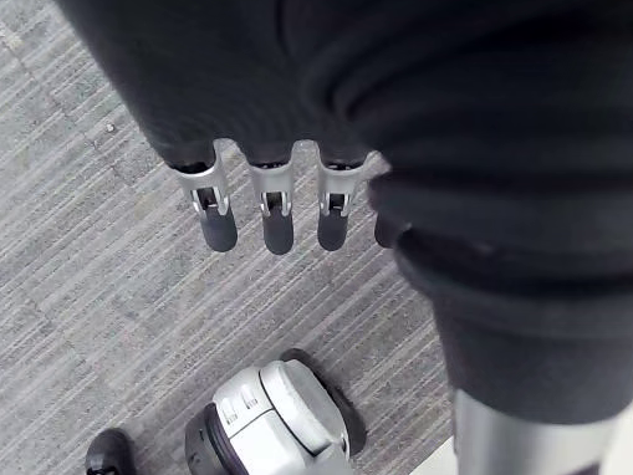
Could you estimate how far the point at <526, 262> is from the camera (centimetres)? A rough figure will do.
6 cm
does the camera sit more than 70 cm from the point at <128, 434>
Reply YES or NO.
NO
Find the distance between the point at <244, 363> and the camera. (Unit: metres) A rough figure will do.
0.53 m
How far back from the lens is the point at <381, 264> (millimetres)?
544 mm
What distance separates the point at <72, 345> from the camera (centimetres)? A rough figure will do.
54 cm
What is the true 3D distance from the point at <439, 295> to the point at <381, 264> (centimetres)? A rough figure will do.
48 cm
